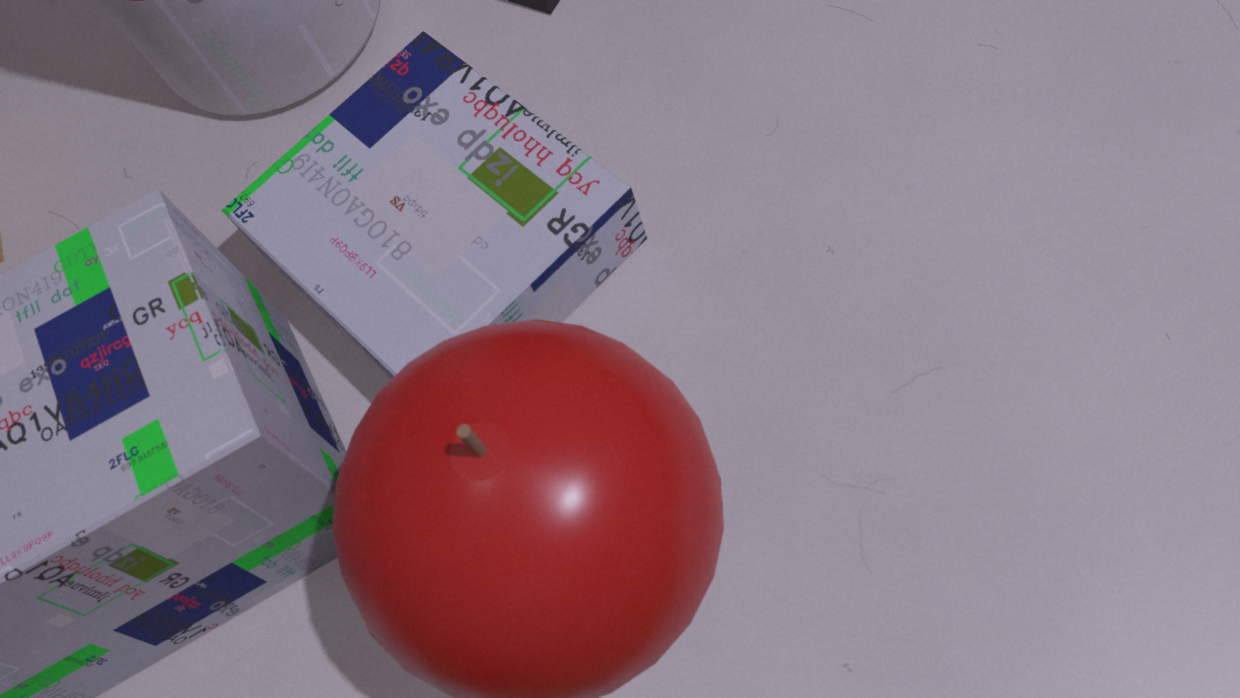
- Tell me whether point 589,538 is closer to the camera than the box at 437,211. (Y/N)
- Y
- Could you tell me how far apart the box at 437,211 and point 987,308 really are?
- Approx. 13.8 cm
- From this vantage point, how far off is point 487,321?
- Approx. 27.9 cm
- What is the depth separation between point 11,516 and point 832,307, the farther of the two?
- Approx. 6.2 cm
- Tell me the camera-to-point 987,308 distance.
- Approx. 28.6 cm
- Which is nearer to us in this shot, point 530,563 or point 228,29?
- Point 530,563
